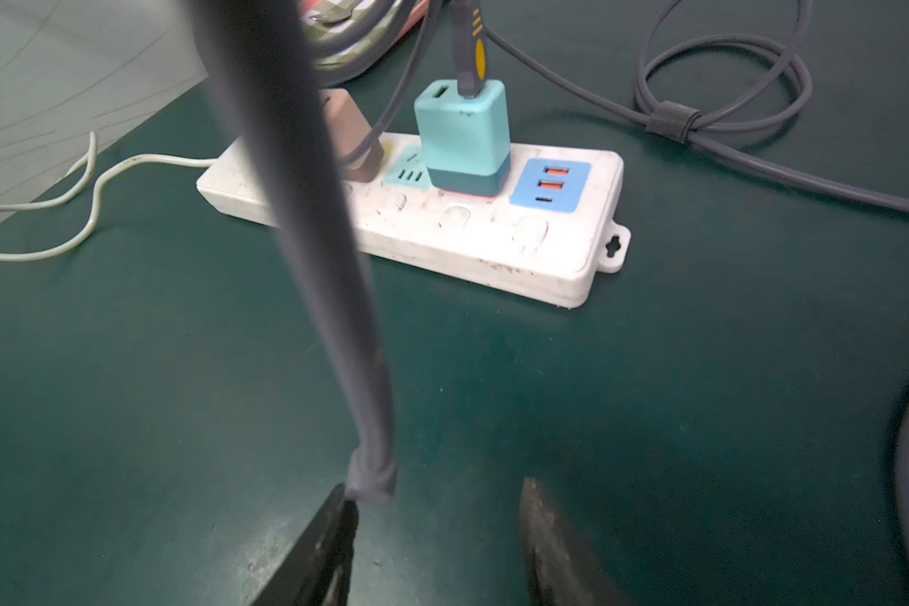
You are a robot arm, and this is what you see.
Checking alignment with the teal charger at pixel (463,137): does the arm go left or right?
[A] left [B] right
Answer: B
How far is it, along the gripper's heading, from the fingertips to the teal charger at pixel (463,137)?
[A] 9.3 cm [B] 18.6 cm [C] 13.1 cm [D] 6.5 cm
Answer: C
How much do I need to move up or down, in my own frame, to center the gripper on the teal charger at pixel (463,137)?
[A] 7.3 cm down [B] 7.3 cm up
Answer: B
